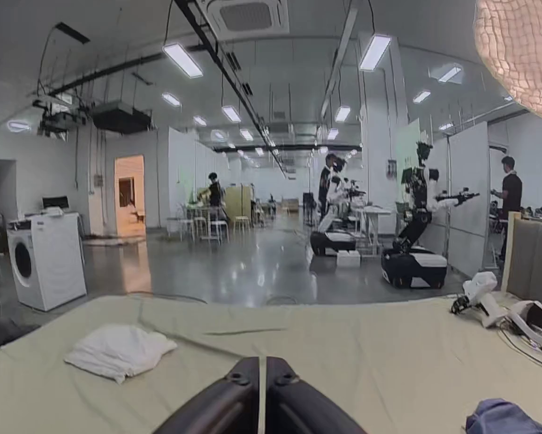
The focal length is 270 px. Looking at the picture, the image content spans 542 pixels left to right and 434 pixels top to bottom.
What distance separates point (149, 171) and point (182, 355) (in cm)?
692.4

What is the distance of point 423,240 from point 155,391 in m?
4.40

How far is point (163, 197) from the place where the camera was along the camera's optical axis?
663.6 cm

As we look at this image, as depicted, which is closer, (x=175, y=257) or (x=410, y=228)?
(x=410, y=228)

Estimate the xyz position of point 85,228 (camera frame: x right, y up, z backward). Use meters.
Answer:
(-4.905, -0.177, -5.954)

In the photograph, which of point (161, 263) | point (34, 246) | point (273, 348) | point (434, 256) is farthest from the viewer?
point (161, 263)

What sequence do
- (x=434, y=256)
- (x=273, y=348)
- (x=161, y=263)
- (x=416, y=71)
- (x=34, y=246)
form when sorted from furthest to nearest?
(x=416, y=71) > (x=161, y=263) > (x=434, y=256) > (x=34, y=246) > (x=273, y=348)

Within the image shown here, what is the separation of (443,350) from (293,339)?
44.2 cm

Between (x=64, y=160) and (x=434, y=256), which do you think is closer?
(x=434, y=256)

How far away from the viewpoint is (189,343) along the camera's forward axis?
680 mm

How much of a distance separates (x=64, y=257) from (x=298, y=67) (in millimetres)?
6612

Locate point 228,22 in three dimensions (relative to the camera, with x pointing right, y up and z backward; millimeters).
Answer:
(-528, 2542, -2860)

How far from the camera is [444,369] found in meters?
0.49

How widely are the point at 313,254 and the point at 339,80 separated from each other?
15.687ft

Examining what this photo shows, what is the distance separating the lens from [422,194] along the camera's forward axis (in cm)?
245.3

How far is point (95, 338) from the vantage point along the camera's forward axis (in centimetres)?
59.2

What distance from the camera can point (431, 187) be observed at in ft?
7.64

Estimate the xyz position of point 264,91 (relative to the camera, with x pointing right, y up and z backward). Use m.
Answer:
(-0.158, 3.537, -7.025)

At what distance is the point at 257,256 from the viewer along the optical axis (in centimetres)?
404.9

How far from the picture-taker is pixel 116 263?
374.8 cm

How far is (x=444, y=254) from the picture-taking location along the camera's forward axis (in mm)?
3168

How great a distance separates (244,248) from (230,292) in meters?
2.19

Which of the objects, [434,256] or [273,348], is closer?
[273,348]
